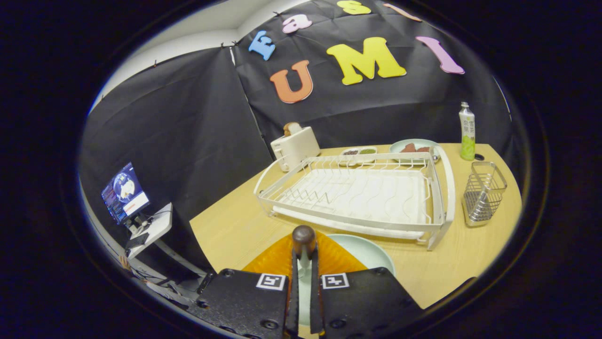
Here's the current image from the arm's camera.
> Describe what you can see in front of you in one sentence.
My gripper is over a light wood-coloured table holding a white rack, a wire basket, a toaster, plates and a bottle, with colourful letters on a black curtain behind and a monitor off to the left.
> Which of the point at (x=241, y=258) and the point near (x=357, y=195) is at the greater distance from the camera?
the point near (x=357, y=195)
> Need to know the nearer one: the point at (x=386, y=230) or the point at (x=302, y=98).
the point at (x=386, y=230)
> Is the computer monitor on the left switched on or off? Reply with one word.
On
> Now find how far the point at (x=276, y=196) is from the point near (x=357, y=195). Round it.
approx. 24cm
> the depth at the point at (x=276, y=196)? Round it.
approx. 45cm
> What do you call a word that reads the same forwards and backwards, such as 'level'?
A palindrome
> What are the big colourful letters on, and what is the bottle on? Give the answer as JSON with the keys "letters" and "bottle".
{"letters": "black curtain", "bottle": "table"}
